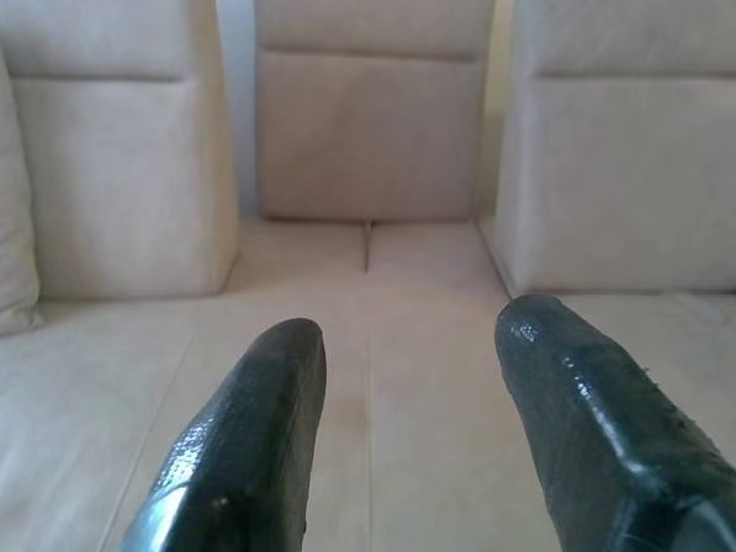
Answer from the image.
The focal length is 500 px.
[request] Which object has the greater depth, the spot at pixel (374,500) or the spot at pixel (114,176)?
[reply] the spot at pixel (114,176)
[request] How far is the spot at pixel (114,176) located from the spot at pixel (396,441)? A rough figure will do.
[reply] 26 inches
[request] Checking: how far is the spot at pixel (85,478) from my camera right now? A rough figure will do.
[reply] 23 inches
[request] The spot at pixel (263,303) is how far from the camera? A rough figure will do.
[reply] 36 inches
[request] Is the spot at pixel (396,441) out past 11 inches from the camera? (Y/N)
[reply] Y
